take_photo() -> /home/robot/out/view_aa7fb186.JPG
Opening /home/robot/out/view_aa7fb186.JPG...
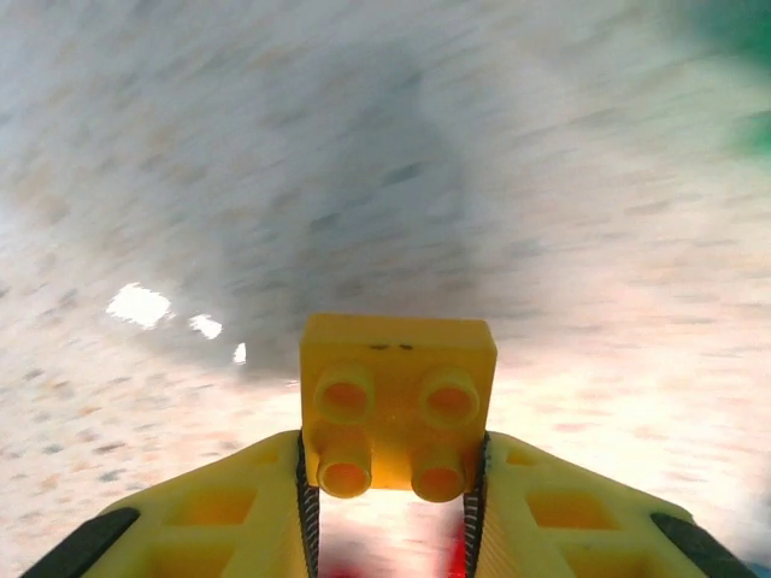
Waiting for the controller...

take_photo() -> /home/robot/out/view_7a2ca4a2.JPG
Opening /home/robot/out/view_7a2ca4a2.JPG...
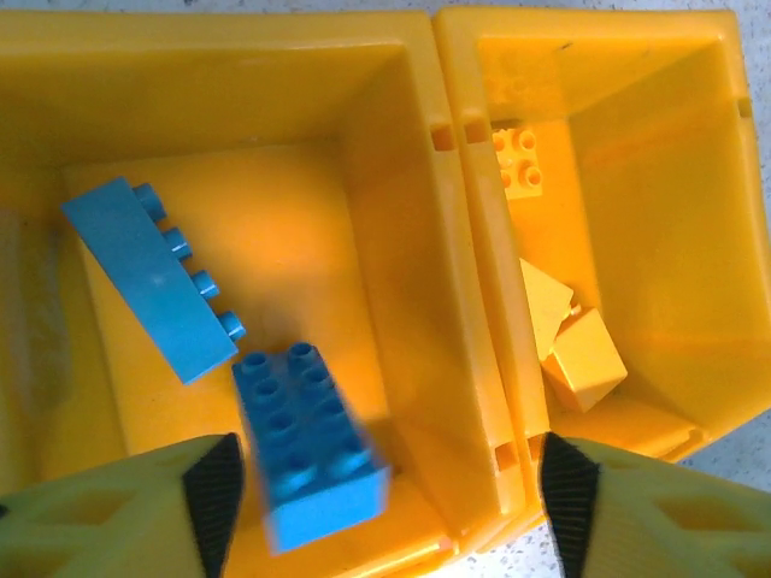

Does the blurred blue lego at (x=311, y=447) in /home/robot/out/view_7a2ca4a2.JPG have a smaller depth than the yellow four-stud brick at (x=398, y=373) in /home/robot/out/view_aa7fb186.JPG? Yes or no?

no

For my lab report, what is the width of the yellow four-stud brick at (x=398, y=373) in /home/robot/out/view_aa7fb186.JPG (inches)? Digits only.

1.2

